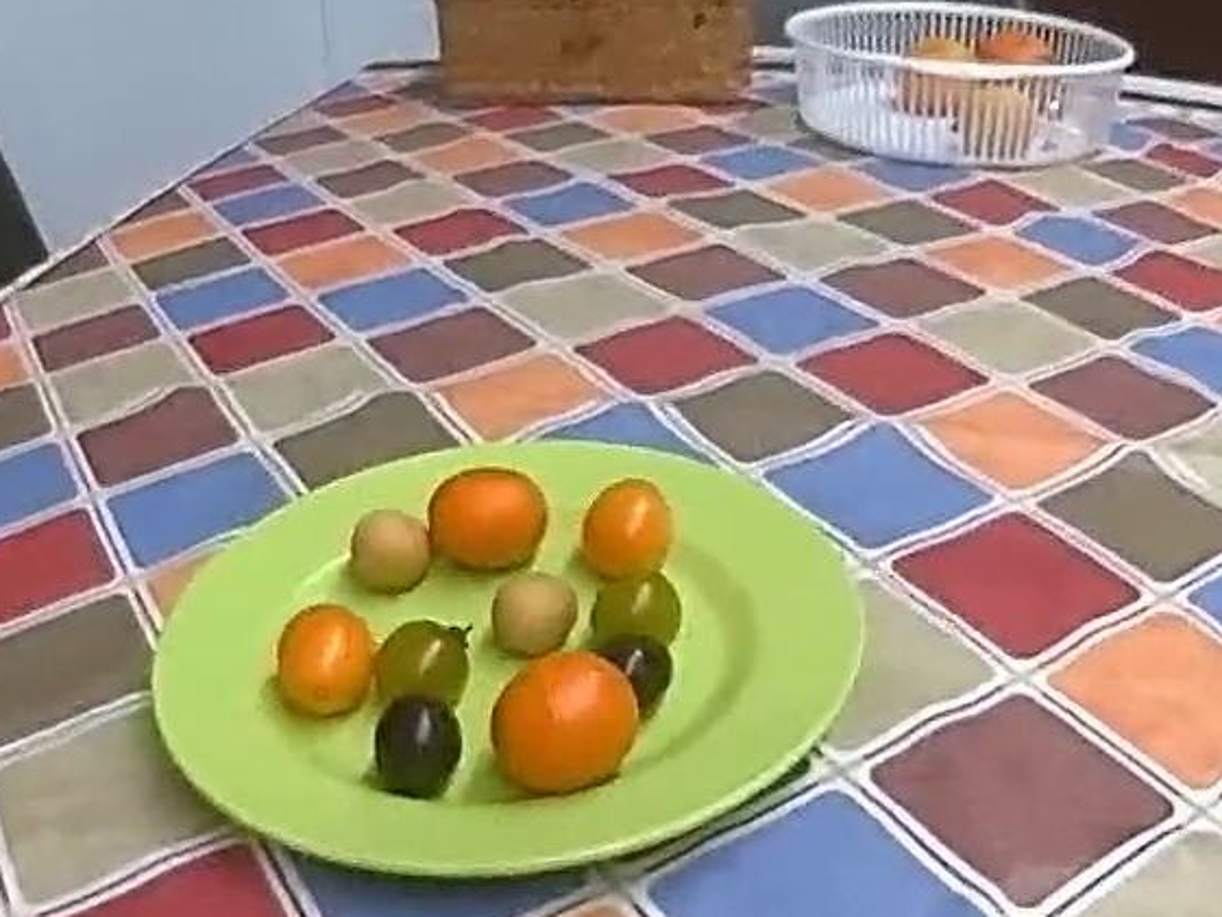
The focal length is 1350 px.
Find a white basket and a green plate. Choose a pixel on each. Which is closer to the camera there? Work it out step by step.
White basket: pixel (963, 114), depth ≈ 84.9 cm
Green plate: pixel (770, 604), depth ≈ 43.1 cm
Compare the depths: 43.1 < 84.9
Closer: green plate
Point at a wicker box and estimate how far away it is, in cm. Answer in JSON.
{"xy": [515, 35], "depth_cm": 101.8}
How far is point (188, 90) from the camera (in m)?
1.68
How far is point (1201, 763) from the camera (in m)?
0.39
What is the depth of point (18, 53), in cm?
133.1
